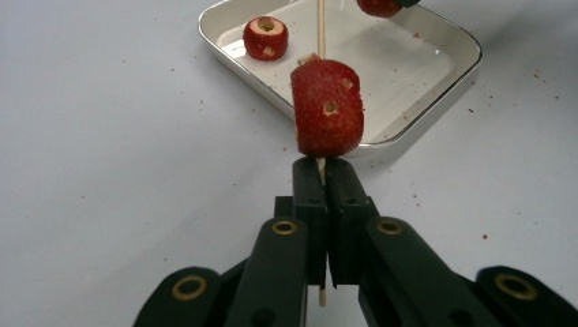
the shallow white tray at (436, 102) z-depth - 16.3 cm.
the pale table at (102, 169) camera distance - 14.4 cm.
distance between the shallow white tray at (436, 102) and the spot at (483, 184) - 5.1 cm.
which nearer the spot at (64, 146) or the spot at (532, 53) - The spot at (64, 146).
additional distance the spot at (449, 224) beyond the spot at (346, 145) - 6.0 cm.
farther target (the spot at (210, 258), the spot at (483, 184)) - The spot at (483, 184).
